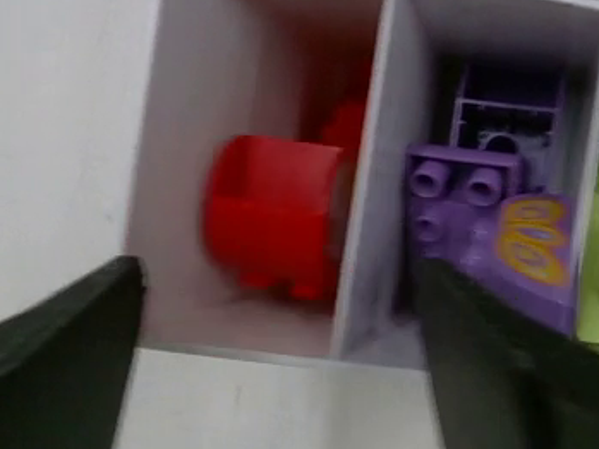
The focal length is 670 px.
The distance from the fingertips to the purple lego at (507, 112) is 4.1 inches.
